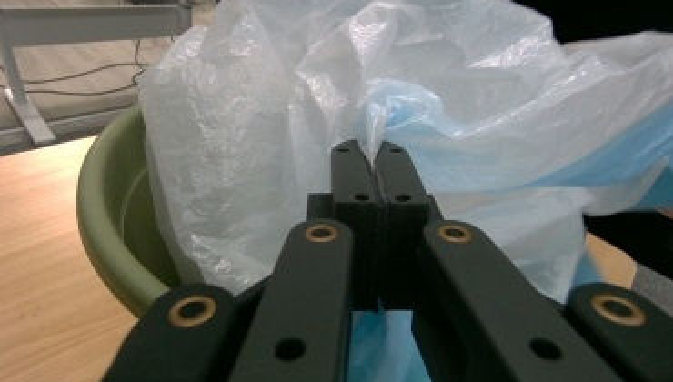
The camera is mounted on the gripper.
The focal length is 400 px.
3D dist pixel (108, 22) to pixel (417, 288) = 81.0 in
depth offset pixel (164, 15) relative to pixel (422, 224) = 70.0 in
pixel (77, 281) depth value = 13.4 in
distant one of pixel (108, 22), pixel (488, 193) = pixel (108, 22)
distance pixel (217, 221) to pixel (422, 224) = 3.4 in
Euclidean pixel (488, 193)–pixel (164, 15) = 83.1 in
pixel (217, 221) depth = 5.7 in
